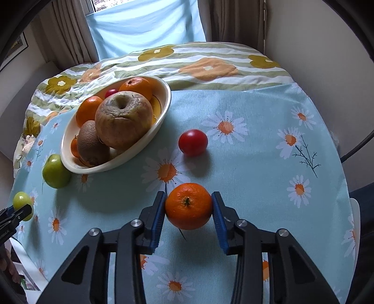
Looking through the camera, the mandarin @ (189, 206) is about 10 centimeters away.
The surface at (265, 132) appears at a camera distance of 18 centimeters.
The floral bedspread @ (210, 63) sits 62 centimeters from the camera.
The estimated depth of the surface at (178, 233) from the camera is 13 centimeters.
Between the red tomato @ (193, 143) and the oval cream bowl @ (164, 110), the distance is 6 centimeters.
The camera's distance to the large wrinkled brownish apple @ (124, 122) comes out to 13 centimeters.
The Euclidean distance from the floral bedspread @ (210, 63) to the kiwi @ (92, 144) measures 72 centimeters.
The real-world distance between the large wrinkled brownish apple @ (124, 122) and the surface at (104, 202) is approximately 10 centimeters.
